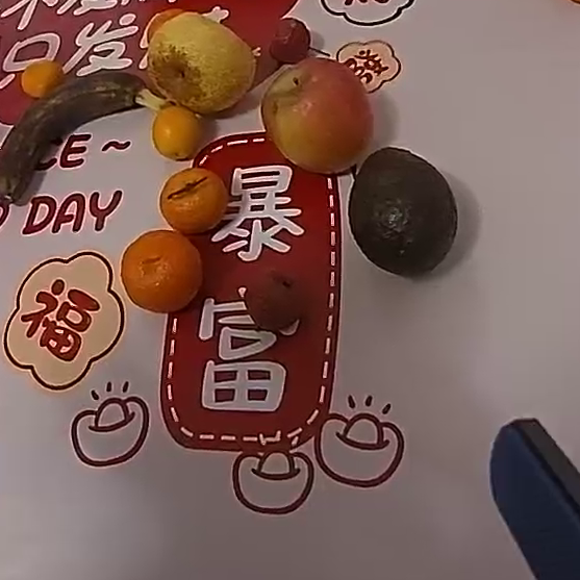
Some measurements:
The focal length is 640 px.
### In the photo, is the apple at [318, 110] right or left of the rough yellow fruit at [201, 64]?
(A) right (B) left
(A)

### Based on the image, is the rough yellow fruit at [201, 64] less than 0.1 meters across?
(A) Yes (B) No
(A)

